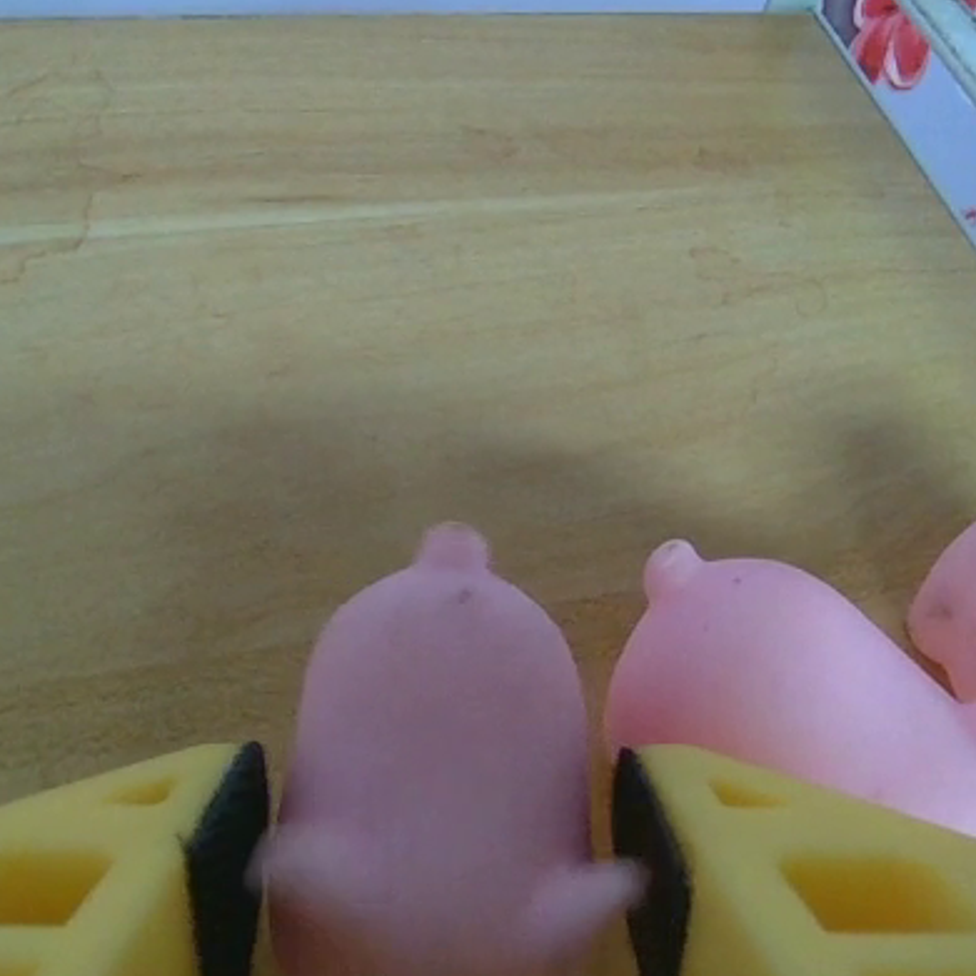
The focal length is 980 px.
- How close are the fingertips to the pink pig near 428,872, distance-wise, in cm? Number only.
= 2.1
